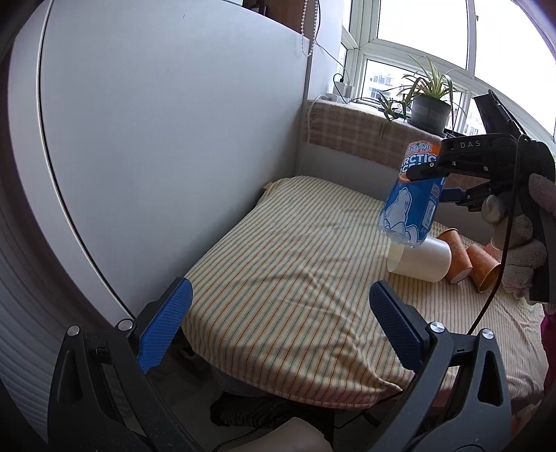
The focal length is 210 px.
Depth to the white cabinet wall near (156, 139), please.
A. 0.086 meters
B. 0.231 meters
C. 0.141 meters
B.
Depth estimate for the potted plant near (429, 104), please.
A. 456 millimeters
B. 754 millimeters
A.
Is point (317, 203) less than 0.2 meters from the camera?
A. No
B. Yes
A.
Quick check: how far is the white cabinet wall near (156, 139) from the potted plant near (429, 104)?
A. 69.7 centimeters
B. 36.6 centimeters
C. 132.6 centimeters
A.
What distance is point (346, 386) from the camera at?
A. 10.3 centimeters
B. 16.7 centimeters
B.
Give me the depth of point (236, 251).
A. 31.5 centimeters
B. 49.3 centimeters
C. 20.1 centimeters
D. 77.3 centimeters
A.
